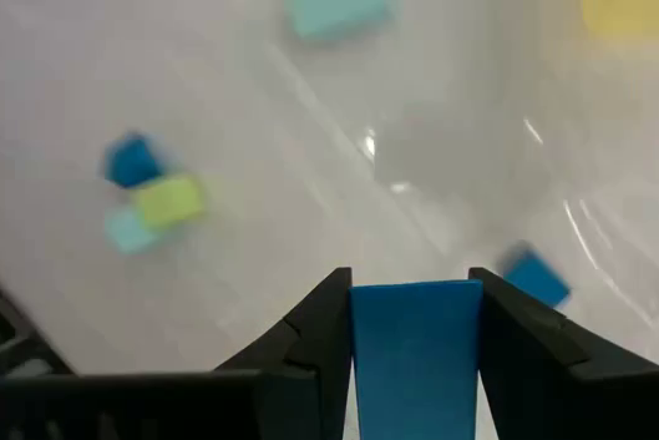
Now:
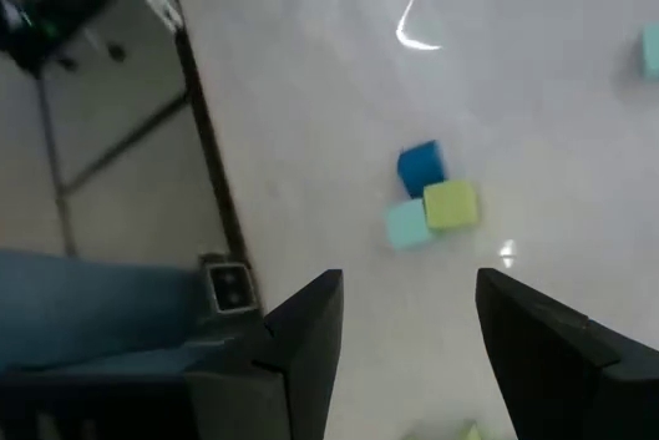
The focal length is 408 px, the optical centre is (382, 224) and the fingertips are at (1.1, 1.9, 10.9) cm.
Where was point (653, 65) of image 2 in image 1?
[302, 30]
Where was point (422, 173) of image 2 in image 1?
[138, 172]
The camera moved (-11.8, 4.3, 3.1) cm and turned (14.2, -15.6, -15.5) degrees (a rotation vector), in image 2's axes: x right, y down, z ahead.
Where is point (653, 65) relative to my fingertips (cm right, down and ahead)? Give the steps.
In image 1: (302, 30)
Lens distortion: small
Without the rotation = (302, 30) rotated by (-14.2, 15.6, 15.5) degrees = (453, 144)
Shift in x = 453 - 653 = -200 px
Pixels from centre = 453 - 382 = 71 px
Depth = (focal length · move right - pixels from centre · move ahead) / shift = (408 · (-11.8) - 71 · 3.1) / (-200) = (-4814.4 - 220.1) / (-200) = -5034.5 / (-200) = 25.2 cm
Right of the camera ≈ 17.0 cm
Down from the camera ≈ -9.9 cm
Offset = (right, down, depth) - fingertips = (17.0, -9.9, 25.2) - (1.1, 1.9, 10.9) = (15.9, -11.8, 14.3) cm
Would closing now pinch that exact spot? no
